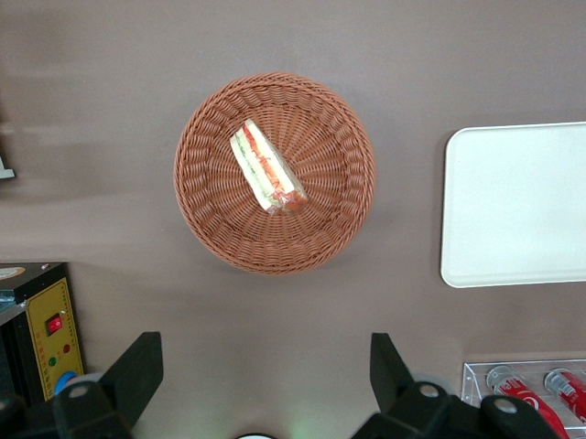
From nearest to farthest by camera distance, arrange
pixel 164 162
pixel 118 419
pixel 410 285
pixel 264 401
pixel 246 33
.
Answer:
1. pixel 118 419
2. pixel 246 33
3. pixel 164 162
4. pixel 410 285
5. pixel 264 401

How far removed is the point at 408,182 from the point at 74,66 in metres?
0.546

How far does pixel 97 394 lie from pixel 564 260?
0.719 meters

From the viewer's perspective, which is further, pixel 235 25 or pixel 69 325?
pixel 69 325

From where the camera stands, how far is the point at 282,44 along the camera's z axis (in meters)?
0.527

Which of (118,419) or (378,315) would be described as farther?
(378,315)

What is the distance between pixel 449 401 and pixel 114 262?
616mm

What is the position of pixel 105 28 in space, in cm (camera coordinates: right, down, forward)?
(-28.1, -28.9, 52.2)

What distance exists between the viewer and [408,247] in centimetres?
59.9

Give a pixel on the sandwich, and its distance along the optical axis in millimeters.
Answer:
(265, 168), 470 millimeters

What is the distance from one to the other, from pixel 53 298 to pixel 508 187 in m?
0.753

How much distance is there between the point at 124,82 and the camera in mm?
539

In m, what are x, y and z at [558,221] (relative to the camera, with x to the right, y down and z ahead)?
(0.437, -0.004, 0.587)

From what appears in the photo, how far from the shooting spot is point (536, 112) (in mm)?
549

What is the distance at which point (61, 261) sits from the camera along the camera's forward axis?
603 mm

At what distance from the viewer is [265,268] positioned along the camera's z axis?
0.551m

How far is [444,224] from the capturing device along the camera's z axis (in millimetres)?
587

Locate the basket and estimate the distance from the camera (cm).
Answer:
(338, 184), 56.4 cm

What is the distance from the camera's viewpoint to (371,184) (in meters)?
0.518
